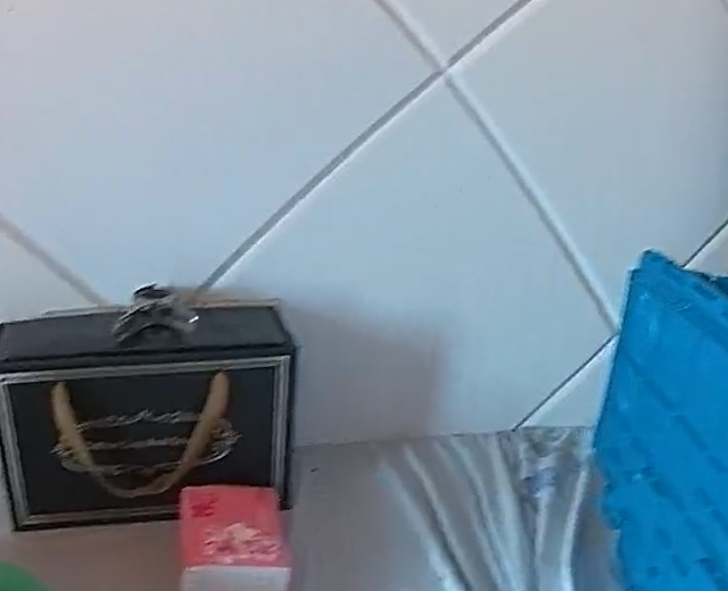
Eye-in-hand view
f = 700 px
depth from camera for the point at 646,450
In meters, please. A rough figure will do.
Estimated at 0.54 m.

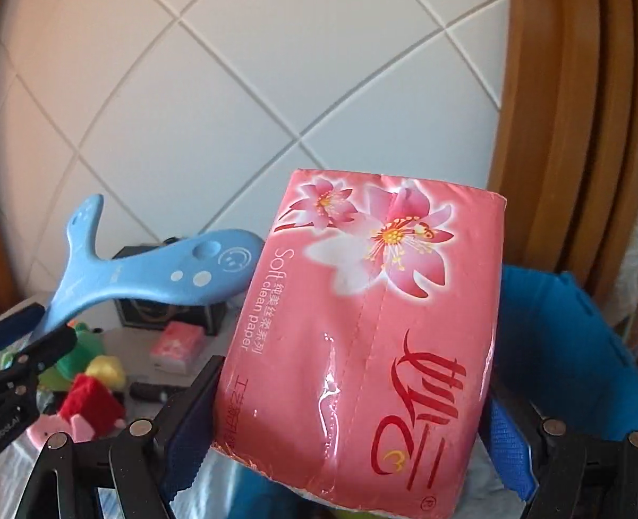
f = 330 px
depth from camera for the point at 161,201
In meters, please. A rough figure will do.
Estimated at 0.70 m.

